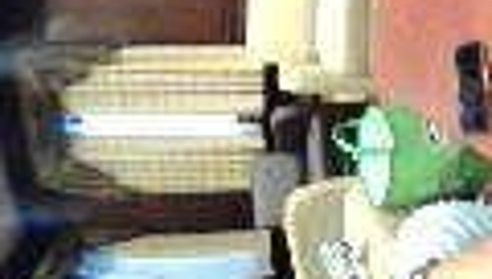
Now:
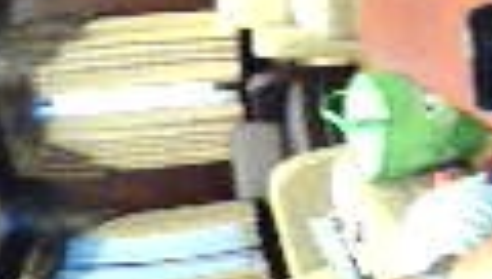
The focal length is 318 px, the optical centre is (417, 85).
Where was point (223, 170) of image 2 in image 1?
[242, 200]
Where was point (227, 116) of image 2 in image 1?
[249, 148]
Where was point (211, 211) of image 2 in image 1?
[226, 239]
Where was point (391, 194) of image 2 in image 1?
[396, 220]
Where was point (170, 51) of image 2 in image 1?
[198, 81]
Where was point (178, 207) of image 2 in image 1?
[195, 233]
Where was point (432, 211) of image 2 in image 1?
[422, 224]
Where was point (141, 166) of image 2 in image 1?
[163, 190]
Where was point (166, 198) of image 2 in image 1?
[184, 225]
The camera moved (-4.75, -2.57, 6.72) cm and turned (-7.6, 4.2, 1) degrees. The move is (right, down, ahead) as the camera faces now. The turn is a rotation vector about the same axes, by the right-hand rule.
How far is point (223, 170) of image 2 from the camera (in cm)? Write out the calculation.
Match in image 1: (242, 200)
Lens distortion: too large to triangulate
Depth by eye ~ 294.7 cm
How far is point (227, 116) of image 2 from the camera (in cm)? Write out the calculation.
Match in image 1: (249, 148)
Lens distortion: too large to triangulate
Depth by eye ~ 275.3 cm
